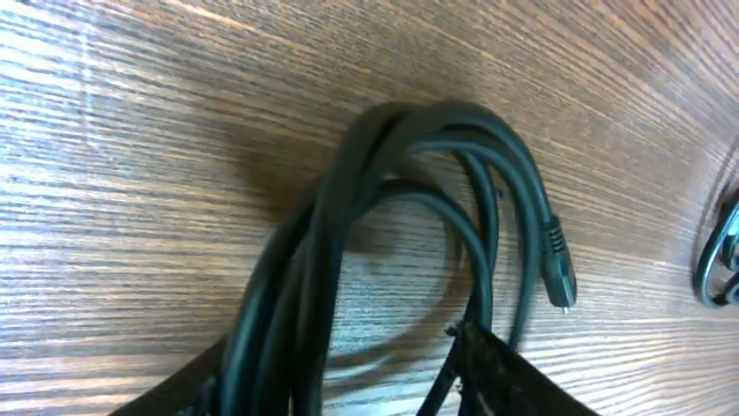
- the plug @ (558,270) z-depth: 5.4 inches.
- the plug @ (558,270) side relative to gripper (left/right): Right.
